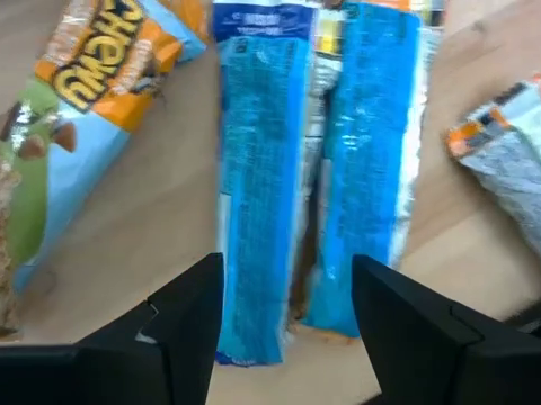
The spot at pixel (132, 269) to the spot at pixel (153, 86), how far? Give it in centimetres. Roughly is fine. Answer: ~7 cm
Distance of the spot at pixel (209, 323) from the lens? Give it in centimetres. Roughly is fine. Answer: ~9 cm
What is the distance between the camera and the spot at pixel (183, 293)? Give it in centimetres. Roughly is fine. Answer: ~8 cm
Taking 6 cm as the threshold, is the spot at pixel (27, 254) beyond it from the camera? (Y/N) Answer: Y
